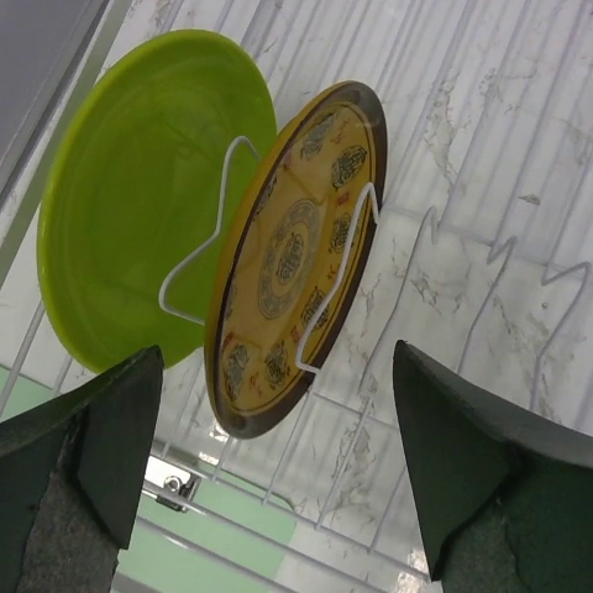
What left-right shift would put the TCP in line with the lime green plate seen at (132, 188)?
A: left by 53 millimeters
B: right by 53 millimeters
A
Would moving the gripper 30 millimeters in its pointing direction leave it still before the yellow patterned plate seen at (281, 256)?
A: No
B: Yes
B
Which way, and how far, should the hand shift sideways to be centered on the rack seen at (517, 262)?
A: right by 136 millimeters
B: left by 136 millimeters
A
what is distance of the rack seen at (517, 262) to the camera
A: 414 millimeters
B: 274 millimeters
B
Still short of the lime green plate seen at (132, 188) after the jaws advance 30 millimeters straight ahead?
A: Yes
B: No
A
